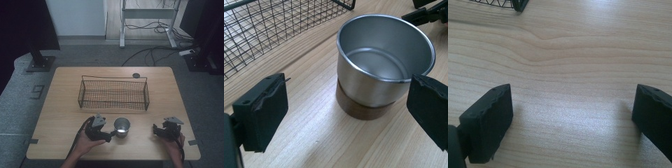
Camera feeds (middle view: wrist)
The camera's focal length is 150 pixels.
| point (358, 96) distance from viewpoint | 130 mm |
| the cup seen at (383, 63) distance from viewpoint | 161 mm |
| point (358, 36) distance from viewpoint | 153 mm |
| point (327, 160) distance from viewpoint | 145 mm |
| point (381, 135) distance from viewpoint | 161 mm |
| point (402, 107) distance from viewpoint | 182 mm |
